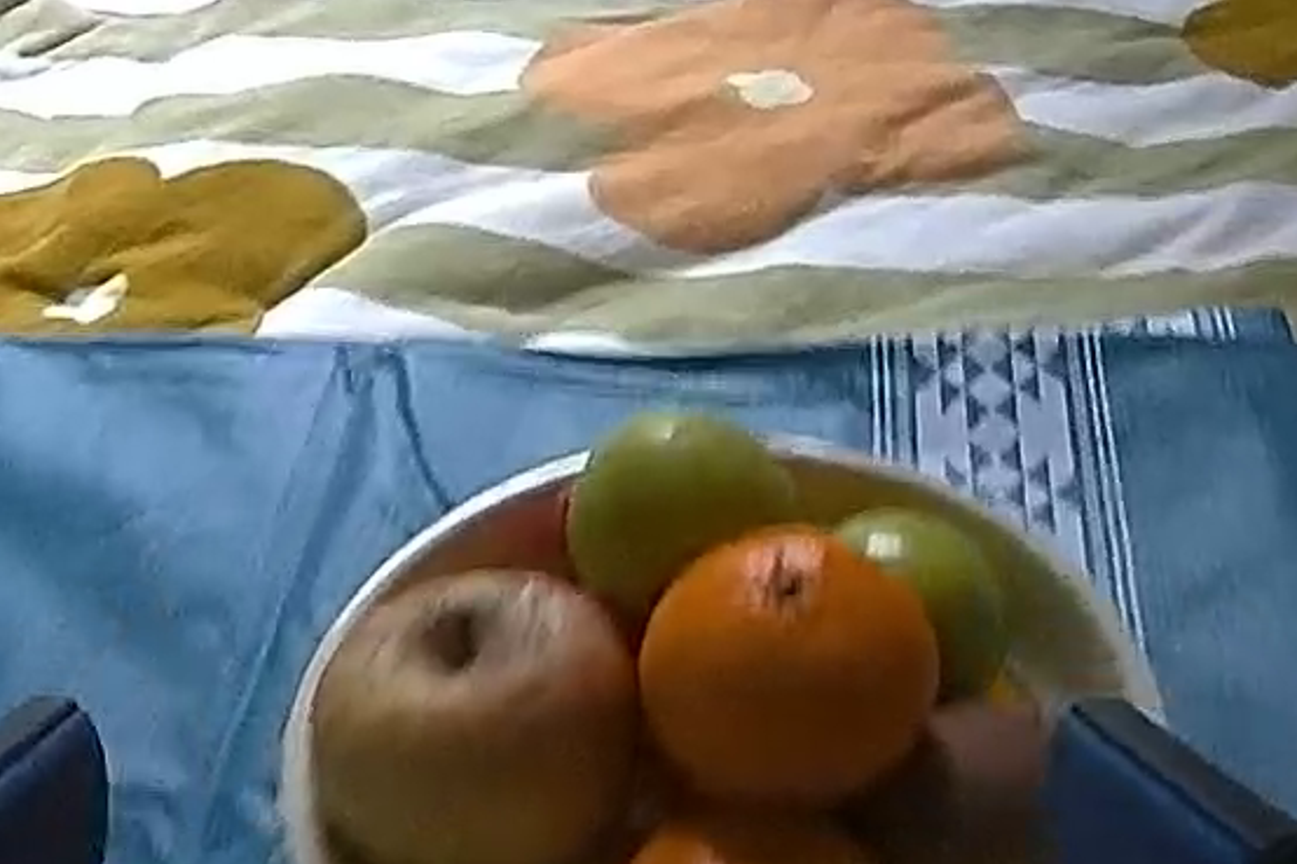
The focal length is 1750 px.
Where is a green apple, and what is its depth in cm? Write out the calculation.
Pixel: (661, 492)
Endpoints: (570, 557), (757, 440)
Apparent span = sqrt((757 - 570)^2 + (557 - 440)^2) = 221 px
Actual span: about 5.1 cm
Depth = focal length * actual span / apparent span = 1750 * 5.1 / 221 = 40.4 cm
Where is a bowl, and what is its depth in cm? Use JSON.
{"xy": [1066, 642], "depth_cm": 41.2}
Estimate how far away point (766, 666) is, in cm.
35.0
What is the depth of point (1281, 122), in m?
0.96
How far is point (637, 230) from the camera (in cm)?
93.8
